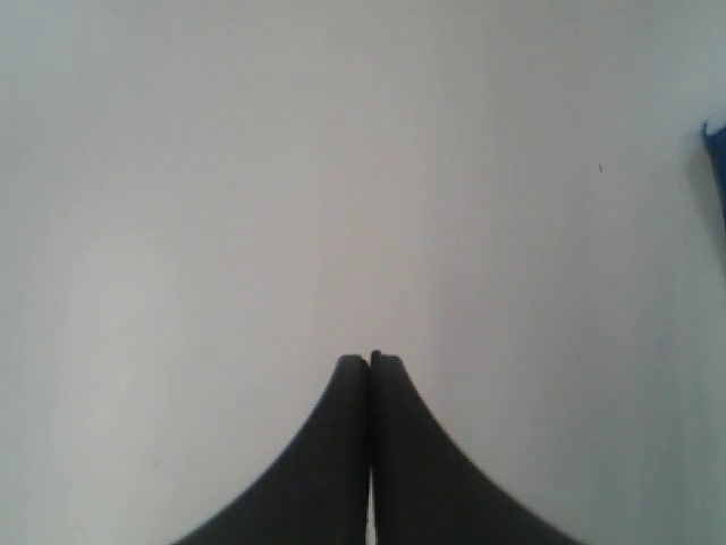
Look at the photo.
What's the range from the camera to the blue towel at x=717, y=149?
0.333 m, roughly.

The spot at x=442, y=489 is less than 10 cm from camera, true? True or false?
True.

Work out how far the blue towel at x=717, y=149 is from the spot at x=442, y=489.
About 0.342 m, straight-line.

